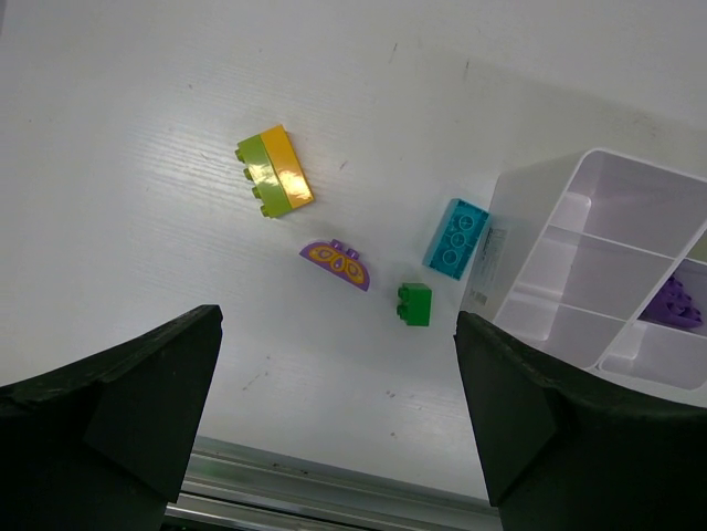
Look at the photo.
> gripper goes 6 centimeters forward, fingertips short of the purple brick near x=674, y=304? Write 1 for yes and 0 for no.
1
> Across the image, toward the container near x=510, y=249, which way does the purple brick near x=674, y=304 need to go? Left or right?
Left
> Would a 30 centimeters forward shift leave the gripper's fingertips beyond the container near x=510, y=249? Write 1 for yes and 0 for no.
1
